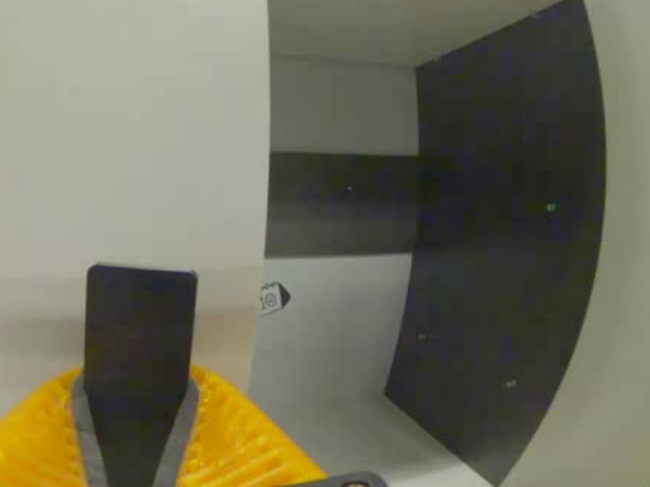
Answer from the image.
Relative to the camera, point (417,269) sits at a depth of 53.7 centimetres.
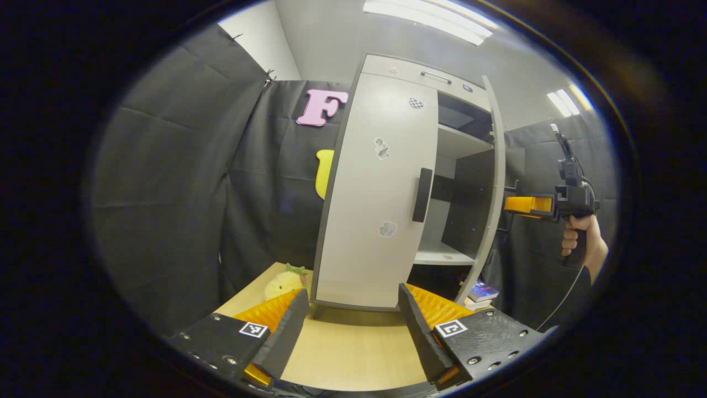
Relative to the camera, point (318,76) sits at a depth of 232.5 centimetres.
